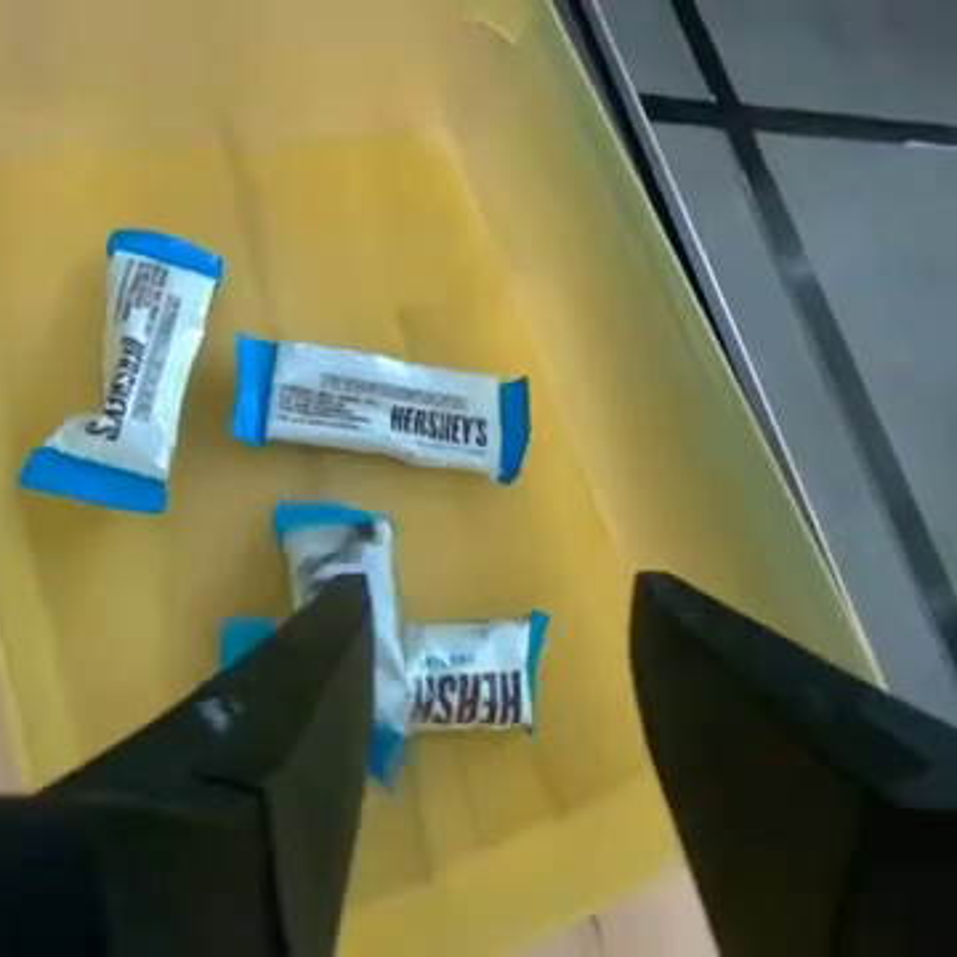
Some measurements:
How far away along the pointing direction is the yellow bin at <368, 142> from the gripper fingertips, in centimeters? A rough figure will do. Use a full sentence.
Counting only the direction the gripper points, the yellow bin at <368, 142> is ahead of the jaw tips by 23 centimeters.

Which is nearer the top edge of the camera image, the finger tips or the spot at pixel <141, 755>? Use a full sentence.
The finger tips are closer to the top edge than the spot at pixel <141, 755>.

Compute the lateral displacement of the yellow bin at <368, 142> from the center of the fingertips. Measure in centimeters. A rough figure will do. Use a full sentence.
Seen from the wrist camera, the yellow bin at <368, 142> is offset from the fingertips by 4 centimeters to the left.

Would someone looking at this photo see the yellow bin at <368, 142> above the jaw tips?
Yes.

